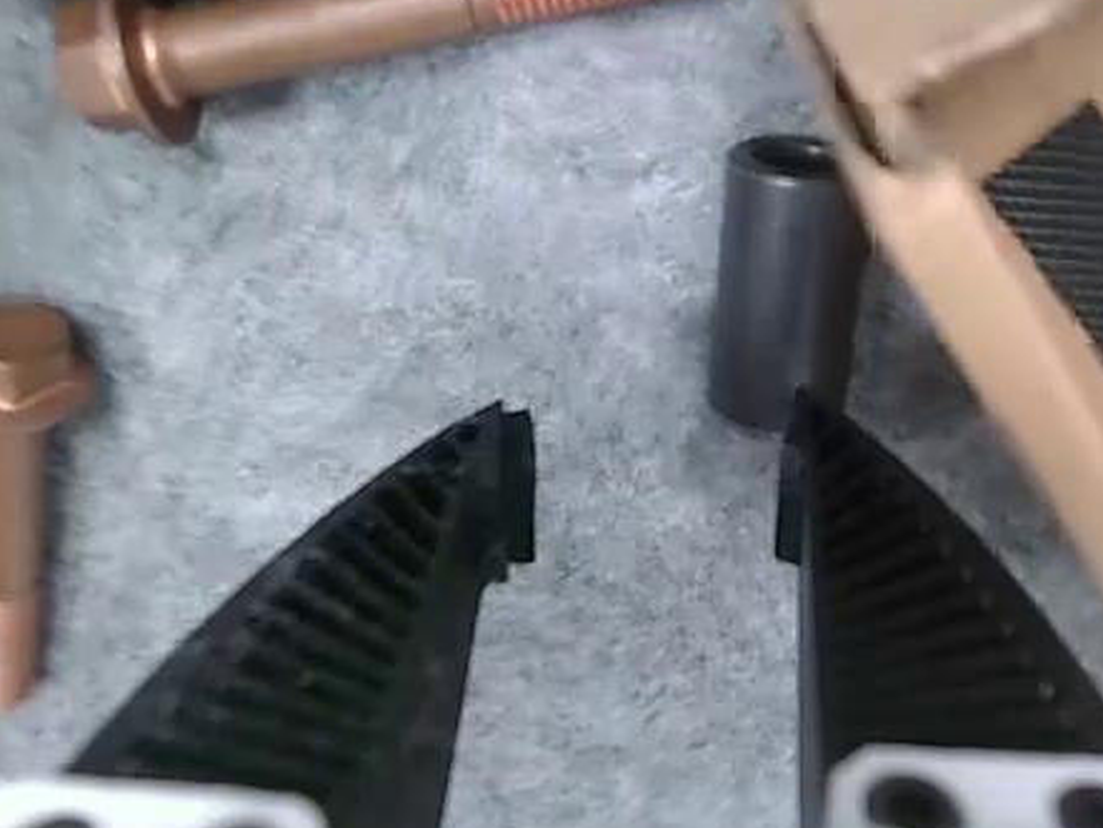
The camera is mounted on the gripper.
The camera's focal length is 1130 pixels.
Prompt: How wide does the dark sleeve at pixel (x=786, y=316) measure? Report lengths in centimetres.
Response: Best guess: 1.7 cm.

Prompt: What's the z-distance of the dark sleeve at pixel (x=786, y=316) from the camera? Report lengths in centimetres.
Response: Around 13.2 cm.

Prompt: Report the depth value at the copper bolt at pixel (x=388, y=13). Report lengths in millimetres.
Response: Looks like 123 mm.

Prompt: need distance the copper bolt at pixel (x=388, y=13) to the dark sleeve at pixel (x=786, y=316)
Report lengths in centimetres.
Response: approx 5.6 cm

